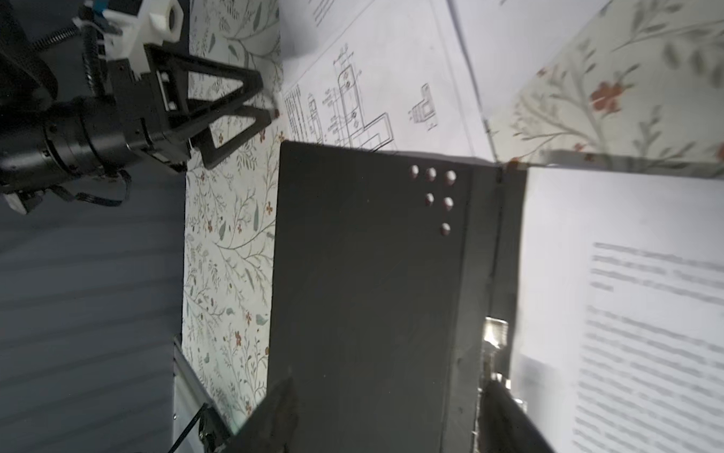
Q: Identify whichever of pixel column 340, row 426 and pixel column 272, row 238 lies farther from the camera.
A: pixel column 272, row 238
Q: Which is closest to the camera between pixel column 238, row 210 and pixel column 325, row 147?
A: pixel column 325, row 147
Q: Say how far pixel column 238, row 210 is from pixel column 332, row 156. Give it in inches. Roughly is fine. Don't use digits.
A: eight inches
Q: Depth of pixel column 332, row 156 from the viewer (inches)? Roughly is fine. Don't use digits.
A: twelve inches
